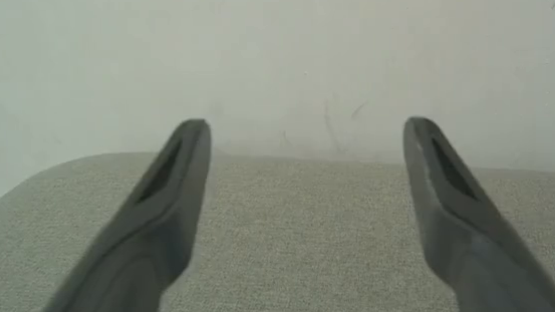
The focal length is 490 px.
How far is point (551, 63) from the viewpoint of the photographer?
0.462 meters

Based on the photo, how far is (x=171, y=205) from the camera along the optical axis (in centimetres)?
8.3

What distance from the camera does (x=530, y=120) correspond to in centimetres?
50.5

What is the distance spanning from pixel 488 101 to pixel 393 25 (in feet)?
0.430

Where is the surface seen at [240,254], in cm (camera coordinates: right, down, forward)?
(-2.5, 6.6, 36.5)

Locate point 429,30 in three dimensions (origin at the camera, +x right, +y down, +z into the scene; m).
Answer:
(0.152, -0.125, 0.476)

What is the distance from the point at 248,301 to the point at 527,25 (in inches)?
13.96

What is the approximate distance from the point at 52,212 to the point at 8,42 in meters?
0.297

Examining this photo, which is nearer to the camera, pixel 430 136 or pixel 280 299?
pixel 430 136

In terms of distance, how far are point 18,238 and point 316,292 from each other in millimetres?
244

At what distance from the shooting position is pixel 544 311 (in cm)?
6.2

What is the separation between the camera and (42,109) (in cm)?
67.4

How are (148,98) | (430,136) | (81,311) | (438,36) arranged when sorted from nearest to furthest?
(81,311)
(430,136)
(438,36)
(148,98)

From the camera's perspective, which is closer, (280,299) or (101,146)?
(280,299)

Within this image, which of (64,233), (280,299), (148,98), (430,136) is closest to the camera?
(430,136)

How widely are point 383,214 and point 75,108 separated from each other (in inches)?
17.59

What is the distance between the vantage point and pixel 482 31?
46.2cm

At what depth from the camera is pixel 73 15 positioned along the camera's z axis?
57.7 cm

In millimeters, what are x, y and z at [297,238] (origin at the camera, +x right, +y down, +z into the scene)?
(15, 57, 371)

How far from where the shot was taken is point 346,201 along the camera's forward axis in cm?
40.8

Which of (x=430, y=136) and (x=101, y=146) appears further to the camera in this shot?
(x=101, y=146)

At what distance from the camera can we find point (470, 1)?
0.448 m

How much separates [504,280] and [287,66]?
490 millimetres
